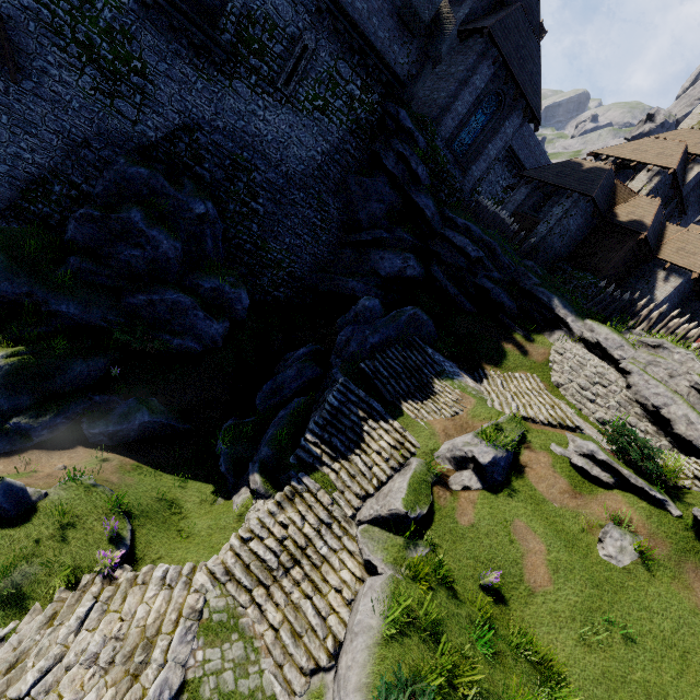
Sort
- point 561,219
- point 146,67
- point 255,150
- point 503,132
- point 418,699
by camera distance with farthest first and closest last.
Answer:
point 561,219 > point 503,132 > point 255,150 > point 146,67 > point 418,699

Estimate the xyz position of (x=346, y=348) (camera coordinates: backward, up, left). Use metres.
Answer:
(-16.95, 0.08, 0.19)

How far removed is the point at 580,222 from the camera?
998 inches

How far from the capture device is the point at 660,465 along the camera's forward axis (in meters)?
11.4

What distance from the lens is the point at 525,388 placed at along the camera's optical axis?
60.0 feet

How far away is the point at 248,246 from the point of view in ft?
63.7

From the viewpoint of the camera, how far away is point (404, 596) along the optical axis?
8117mm

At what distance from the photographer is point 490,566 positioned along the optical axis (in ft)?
33.8

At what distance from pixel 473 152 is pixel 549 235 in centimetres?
857

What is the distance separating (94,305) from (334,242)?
12.8m

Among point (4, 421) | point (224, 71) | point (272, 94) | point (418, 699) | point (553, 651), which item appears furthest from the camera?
point (272, 94)

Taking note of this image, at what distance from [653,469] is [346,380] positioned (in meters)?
10.7

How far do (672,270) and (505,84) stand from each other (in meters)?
17.3

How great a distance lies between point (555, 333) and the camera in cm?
2053

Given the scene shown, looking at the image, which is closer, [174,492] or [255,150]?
[174,492]

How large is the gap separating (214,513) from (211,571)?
8.68ft

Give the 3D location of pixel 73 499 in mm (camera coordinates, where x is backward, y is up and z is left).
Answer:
(-9828, -4192, 7755)

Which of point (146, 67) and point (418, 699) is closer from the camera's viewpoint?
point (418, 699)

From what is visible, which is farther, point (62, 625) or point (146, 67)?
point (146, 67)

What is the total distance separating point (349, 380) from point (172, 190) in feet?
37.1

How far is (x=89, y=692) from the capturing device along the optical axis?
6.59 meters

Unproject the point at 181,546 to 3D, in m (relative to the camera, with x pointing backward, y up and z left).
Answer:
(-10.03, -5.63, 4.84)

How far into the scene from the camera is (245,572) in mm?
9156
